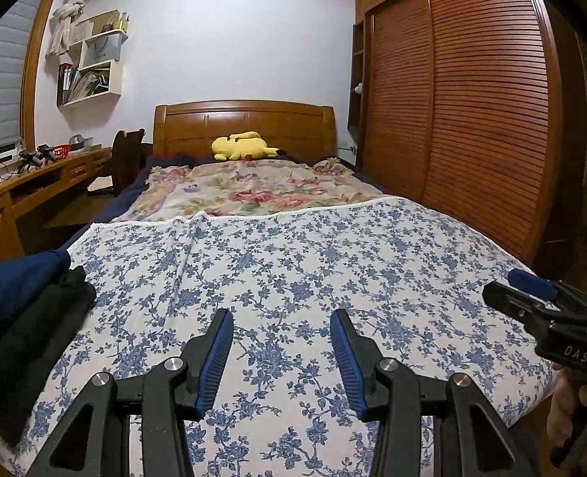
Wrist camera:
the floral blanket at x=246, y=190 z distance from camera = 1.18 m.
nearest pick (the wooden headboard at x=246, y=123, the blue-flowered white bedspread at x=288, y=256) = The blue-flowered white bedspread.
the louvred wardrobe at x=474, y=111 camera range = 0.76 m.
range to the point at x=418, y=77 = 1.04 m.
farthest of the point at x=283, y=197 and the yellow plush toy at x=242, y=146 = The yellow plush toy at x=242, y=146.
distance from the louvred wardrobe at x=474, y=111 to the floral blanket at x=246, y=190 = 1.09 m.
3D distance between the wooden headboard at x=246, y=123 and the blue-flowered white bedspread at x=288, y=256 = 1.45 m.
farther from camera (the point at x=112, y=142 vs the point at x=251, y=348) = The point at x=112, y=142.
